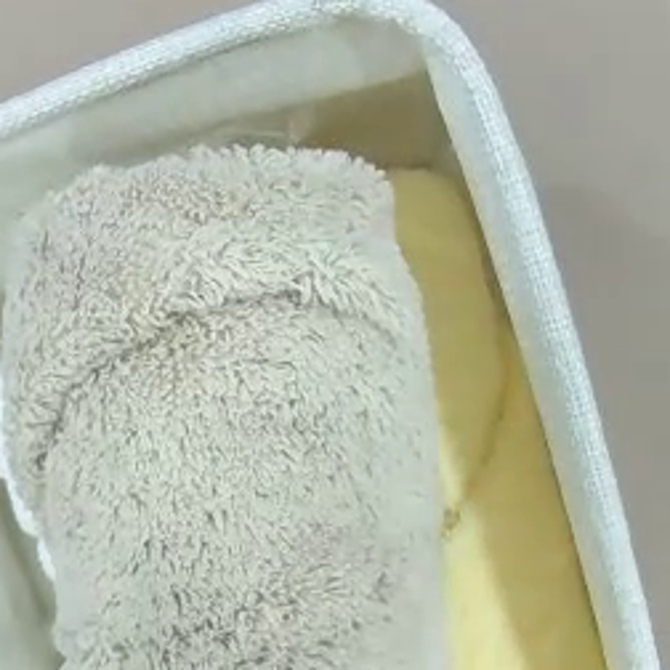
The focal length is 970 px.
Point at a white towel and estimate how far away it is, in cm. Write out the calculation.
Pixel: (222, 408)
Endpoints: (58, 611), (440, 587)
Apparent span = √((440 - 58)² + (611 - 587)²) = 383 px
Physical span ≈ 7.6 cm
Depth = focal length · physical span / apparent span = 970 · 7.6 / 383 = 19.2 cm
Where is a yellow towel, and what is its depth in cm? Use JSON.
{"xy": [522, 628], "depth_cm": 24.0}
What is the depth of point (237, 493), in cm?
17.8
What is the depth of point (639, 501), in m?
0.305
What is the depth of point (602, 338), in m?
0.301
